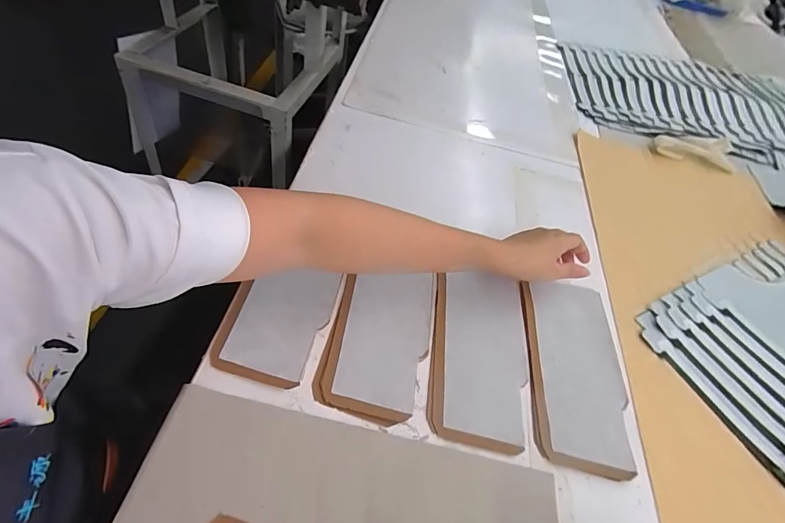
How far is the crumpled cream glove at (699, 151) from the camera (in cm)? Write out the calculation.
Edge pixels: (650, 145), (733, 166)
True span ≈ 16.6 cm
Apparent span = √((733 - 650)² + (166 - 145)²) = 86 px
Focal length ≈ 400 px
Distance from the camera = focal length · true span / apparent span = 400 · 16.6 / 86 = 77.2 cm
